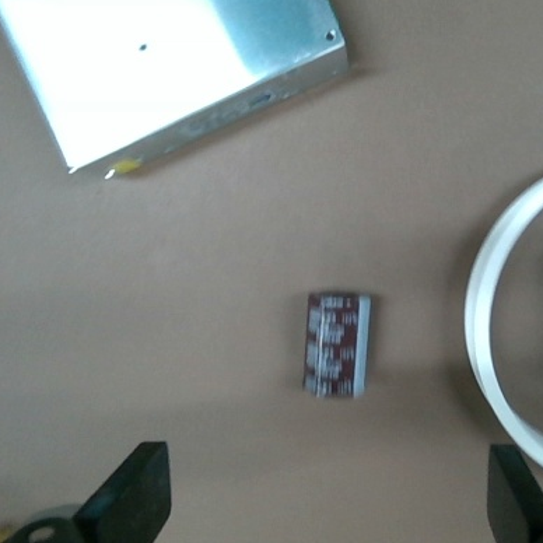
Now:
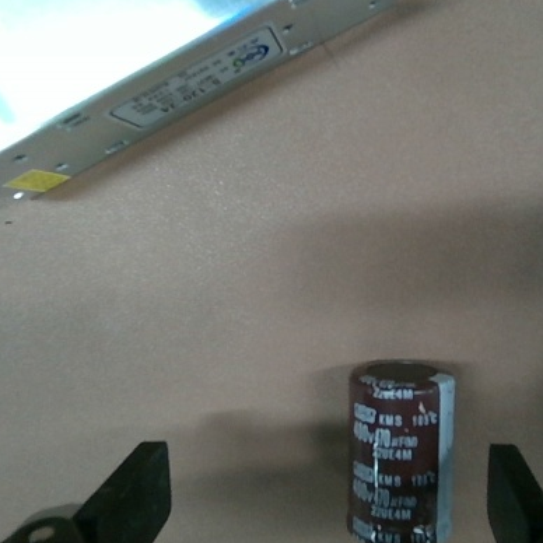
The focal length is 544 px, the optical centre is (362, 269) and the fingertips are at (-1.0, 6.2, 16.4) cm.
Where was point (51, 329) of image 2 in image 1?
[121, 261]
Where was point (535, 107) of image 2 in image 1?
[432, 140]
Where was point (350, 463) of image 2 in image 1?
[306, 346]
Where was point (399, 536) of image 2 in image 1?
[330, 388]
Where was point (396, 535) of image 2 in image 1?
[329, 387]
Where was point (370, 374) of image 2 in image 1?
[320, 293]
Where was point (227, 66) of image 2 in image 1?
[245, 106]
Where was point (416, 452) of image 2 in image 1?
[343, 339]
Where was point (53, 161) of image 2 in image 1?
[136, 155]
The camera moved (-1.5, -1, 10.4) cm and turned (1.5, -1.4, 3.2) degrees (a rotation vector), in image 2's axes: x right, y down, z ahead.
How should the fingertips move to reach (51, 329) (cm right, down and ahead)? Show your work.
Match in image 1: (121, 261)
Lens distortion: small
Corrected for the turn = (121, 261) rotated by (-1.5, 1.4, -3.2) degrees = (137, 288)
Disparity in x = 137 - 51 = 86 px
Pixels from centre = 137 - 362 = -225 px
Depth = (focal length * move right - pixels from centre * move ahead) / disparity = (544 * (-1.5) - (-225) * 10.4) / 86 = (-816 - (-2340)) / 86 = 1524 / 86 = 17.7 cm
Right of the camera = (x - centre x) * depth / focal length = (51 - 362) * 17.7 / 544 = -10.1 cm
Down from the camera = (y - centre y) * depth / focal length = (329 - 269) * 17.7 / 544 = 2.0 cm
Offset = (right, down, depth) - fingertips = (-10.1, 2.0, 17.7) - (-1.0, 6.2, 16.4) = (-9.1, -4.2, 1.3) cm
Between the fingers? no
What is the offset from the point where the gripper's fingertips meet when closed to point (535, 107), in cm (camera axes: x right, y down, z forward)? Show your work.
Match in image 1: (432, 140)
Lens distortion: small
Corrected for the turn = (432, 140) rotated by (-1.5, 1.4, -3.2) degrees = (438, 150)
Disparity in x = 438 - 535 = -97 px
Pixels from centre = 438 - 362 = 76 px
Depth = (focal length * move right - pixels from centre * move ahead) / disparity = (544 * (-1.5) - 76 * 10.4) / (-97) = (-816 - 790.4) / (-97) = -1606.4 / (-97) = 16.6 cm
Right of the camera = (x - centre x) * depth / focal length = (535 - 362) * 16.6 / 544 = 5.3 cm
Down from the camera = (y - centre y) * depth / focal length = (107 - 269) * 16.6 / 544 = -4.9 cm
Offset = (right, down, depth) - fingertips = (5.3, -4.9, 16.6) - (-1.0, 6.2, 16.4) = (6.3, -11.1, 0.2) cm
Between the fingers? no
